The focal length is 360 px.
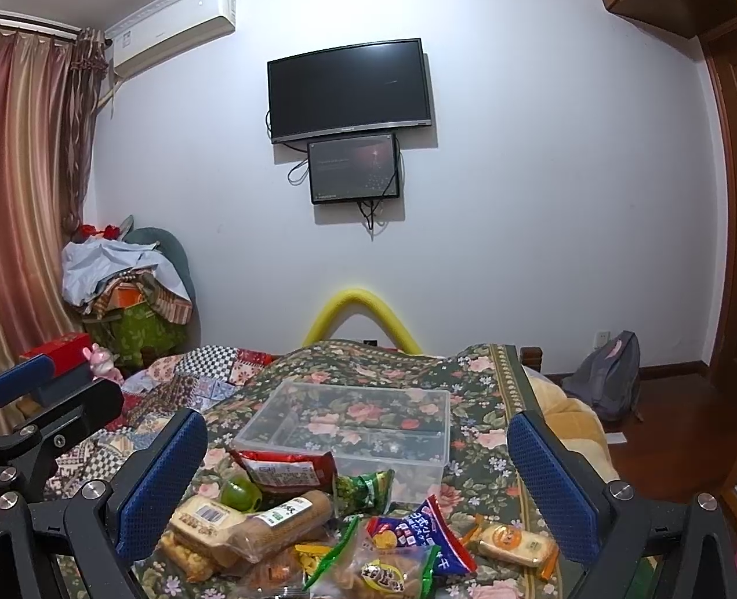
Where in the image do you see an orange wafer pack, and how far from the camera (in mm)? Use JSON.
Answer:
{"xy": [517, 545], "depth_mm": 259}

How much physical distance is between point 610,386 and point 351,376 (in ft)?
3.886

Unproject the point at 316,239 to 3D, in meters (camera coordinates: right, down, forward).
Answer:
(-0.239, -0.279, 1.629)

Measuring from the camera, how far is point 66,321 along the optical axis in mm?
1339

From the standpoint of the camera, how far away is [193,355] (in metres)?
1.130

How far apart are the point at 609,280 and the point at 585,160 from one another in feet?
1.908

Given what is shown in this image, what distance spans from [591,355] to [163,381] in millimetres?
1796

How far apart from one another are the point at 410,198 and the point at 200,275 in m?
1.144

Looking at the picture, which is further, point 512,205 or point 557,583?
point 512,205

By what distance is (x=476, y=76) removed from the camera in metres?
1.324

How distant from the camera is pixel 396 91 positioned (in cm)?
134.4

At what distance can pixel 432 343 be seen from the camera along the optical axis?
1.672 metres

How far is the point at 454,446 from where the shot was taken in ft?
1.528

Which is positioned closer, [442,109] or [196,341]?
[442,109]

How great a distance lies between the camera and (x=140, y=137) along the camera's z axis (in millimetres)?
1618

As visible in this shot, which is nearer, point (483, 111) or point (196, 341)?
point (483, 111)

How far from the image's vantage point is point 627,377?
1228 millimetres

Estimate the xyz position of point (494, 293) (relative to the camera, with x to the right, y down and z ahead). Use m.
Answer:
(0.576, -0.032, 1.566)
